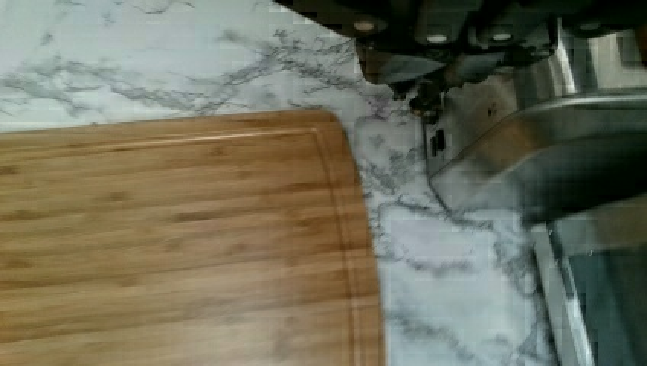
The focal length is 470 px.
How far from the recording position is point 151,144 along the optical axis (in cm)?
38.2

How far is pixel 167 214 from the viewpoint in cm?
36.8

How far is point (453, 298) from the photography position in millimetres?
387

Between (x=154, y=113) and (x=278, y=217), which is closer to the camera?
(x=278, y=217)

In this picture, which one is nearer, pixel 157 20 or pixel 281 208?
pixel 281 208

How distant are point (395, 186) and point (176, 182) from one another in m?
0.18

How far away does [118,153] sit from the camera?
1.239ft

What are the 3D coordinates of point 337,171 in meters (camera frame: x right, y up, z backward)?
(0.006, 0.006, -0.391)

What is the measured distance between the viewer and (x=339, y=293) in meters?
0.36

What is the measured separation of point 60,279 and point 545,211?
397mm

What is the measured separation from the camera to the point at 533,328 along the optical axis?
1.266ft

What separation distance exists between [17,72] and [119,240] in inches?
7.23

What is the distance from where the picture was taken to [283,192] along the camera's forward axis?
38.1 cm

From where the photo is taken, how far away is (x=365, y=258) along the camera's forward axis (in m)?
0.37

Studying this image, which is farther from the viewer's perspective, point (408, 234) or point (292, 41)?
point (292, 41)

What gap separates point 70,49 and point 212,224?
0.688 ft

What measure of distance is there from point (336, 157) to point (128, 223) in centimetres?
17.1

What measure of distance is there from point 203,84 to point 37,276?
0.657 feet

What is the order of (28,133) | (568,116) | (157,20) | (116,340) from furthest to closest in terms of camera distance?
(157,20)
(28,133)
(116,340)
(568,116)

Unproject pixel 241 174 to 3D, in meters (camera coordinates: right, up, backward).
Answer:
(-0.072, 0.003, -0.382)

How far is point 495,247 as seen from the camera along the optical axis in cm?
40.2

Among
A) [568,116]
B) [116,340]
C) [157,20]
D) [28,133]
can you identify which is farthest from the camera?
[157,20]

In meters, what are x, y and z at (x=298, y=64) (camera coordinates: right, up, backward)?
(-0.030, 0.104, -0.432)
